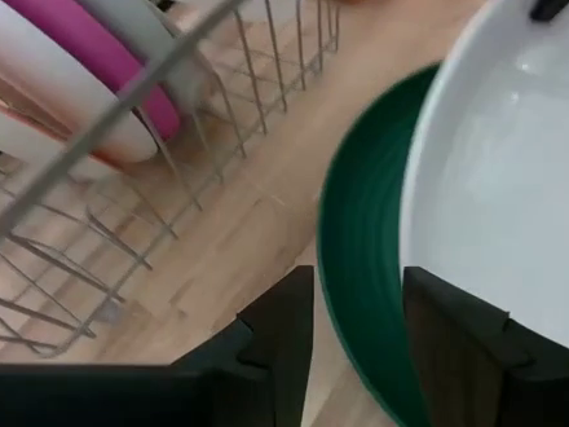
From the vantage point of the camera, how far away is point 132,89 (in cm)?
20.3

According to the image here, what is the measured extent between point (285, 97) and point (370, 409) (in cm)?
27.3

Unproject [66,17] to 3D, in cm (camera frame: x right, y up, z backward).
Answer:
(-11.9, 10.8, -23.9)

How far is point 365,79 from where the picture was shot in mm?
382

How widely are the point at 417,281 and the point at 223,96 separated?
0.351m

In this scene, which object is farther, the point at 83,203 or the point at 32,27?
the point at 83,203

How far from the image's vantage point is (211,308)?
0.296m

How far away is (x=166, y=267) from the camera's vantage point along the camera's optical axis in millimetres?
324

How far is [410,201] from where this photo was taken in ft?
0.501

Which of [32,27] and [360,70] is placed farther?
[360,70]

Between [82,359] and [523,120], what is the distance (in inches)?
12.15

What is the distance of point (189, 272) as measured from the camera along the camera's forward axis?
1.038 feet

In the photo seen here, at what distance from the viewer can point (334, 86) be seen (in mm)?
385

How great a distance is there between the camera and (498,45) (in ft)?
0.517

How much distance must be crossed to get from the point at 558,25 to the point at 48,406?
211 millimetres

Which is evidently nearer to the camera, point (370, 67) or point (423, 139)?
point (423, 139)

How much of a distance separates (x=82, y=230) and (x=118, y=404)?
0.361 meters

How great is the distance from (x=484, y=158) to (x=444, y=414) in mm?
131

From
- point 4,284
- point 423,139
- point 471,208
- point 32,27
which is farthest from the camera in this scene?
point 4,284

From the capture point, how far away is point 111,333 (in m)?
0.305

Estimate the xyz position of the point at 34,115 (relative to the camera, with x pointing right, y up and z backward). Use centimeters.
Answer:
(-15.4, 6.1, -27.1)

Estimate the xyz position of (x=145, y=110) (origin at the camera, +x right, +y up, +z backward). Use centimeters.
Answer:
(-8.9, 6.6, -27.7)

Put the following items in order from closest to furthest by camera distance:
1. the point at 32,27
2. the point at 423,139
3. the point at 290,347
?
the point at 290,347 → the point at 423,139 → the point at 32,27
